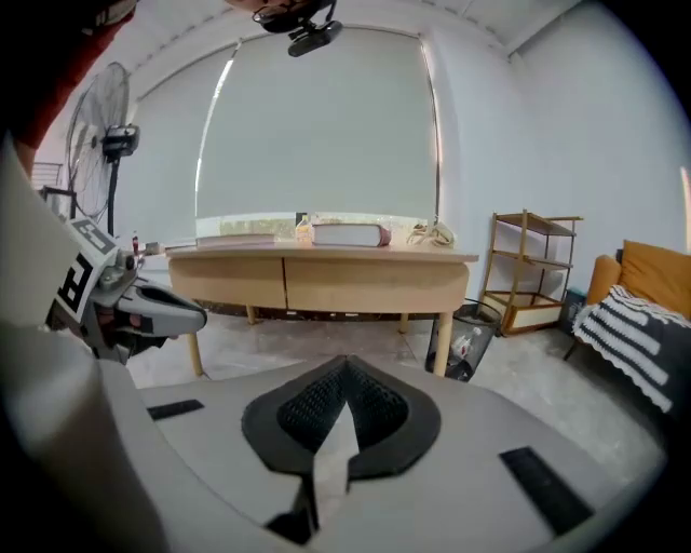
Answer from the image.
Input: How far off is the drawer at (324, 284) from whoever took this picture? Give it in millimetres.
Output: around 321 mm
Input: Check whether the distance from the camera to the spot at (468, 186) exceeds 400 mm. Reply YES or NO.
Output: YES
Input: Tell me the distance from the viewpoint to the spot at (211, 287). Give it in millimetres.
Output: around 330 mm
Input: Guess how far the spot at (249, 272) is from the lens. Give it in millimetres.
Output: around 319 mm
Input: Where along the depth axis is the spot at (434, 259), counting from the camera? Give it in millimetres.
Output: around 275 mm
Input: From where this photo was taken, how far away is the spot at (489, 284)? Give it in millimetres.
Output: around 884 mm
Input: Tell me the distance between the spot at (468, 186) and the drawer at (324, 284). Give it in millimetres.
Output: around 1014 mm
